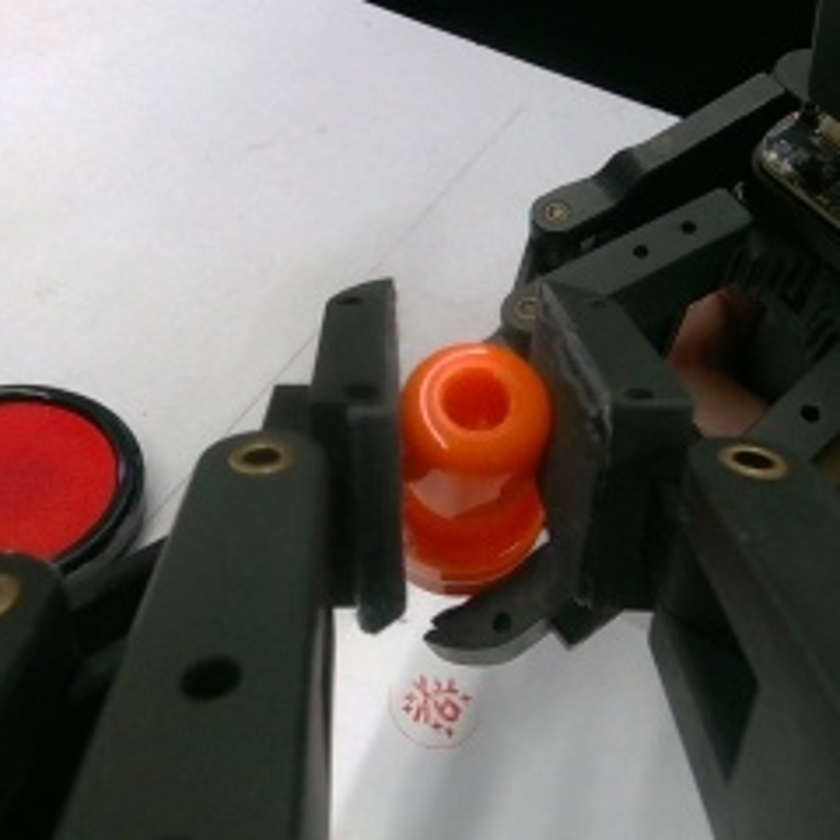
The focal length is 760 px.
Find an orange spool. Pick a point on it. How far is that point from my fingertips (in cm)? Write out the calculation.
Where the fingertips would meet: at (446, 387), depth ≈ 10.8 cm
Orange spool: at (477, 411), depth ≈ 10.5 cm
Forward = object depth - fingertip depth = 10.5 - 10.8 = -0.3 cm
Right of the fingertips ≈ 0.4 cm
Down from the fingertips ≈ 0.3 cm
Straight-line distance = √(forward² + right² + down²) = √((-0.3)² + 0.4² + 0.3²) = 0.6 cm
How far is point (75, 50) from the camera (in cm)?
37.2
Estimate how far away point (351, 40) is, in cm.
43.6
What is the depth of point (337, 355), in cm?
9.2
